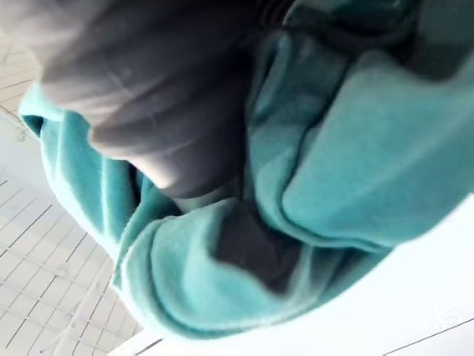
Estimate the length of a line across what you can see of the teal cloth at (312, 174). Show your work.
Physical span ≈ 7.2 cm
Edge pixels: (266, 37), (349, 285)
Apparent span = √((349 − 266)² + (285 − 37)²) = 262 px
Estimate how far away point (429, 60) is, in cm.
6.1
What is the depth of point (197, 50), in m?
0.063
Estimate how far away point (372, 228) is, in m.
0.064
